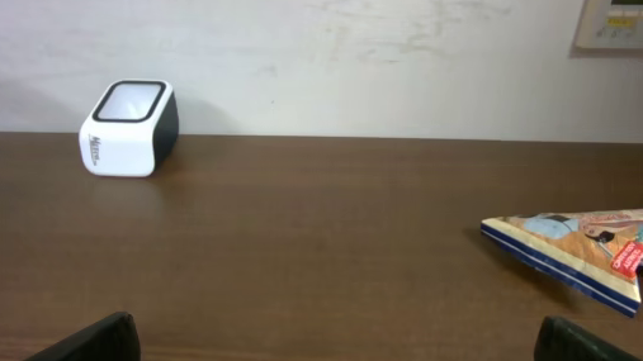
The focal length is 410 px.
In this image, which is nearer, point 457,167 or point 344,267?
point 344,267

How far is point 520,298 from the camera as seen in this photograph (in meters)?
0.336

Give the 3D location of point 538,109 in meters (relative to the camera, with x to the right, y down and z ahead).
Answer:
(0.323, -0.106, 0.600)

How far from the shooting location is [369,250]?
392 millimetres

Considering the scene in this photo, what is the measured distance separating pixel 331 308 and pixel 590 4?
0.512 m

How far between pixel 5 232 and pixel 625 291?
21.56 inches

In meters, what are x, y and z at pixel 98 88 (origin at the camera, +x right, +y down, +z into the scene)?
(-0.327, -0.136, 0.612)

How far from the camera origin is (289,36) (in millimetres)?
566

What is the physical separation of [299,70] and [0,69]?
0.431 metres

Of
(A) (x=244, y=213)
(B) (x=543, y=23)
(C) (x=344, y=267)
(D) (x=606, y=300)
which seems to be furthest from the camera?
(B) (x=543, y=23)

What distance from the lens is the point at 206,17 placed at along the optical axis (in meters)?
0.559

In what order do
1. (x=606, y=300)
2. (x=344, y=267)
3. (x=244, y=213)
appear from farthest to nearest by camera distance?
(x=244, y=213)
(x=344, y=267)
(x=606, y=300)

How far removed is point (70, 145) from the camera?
23.83 inches

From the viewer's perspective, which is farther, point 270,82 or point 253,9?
point 270,82

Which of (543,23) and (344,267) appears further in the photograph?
(543,23)

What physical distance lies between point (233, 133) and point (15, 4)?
328 mm

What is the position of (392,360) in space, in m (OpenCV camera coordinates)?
(0.050, 0.126, 0.284)

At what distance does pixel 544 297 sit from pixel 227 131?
0.481 metres

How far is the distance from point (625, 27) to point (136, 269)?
0.656 meters

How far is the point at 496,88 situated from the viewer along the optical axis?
1.928ft

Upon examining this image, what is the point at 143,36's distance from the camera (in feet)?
1.884

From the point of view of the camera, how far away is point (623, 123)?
1.987 ft

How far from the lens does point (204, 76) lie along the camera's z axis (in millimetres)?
599
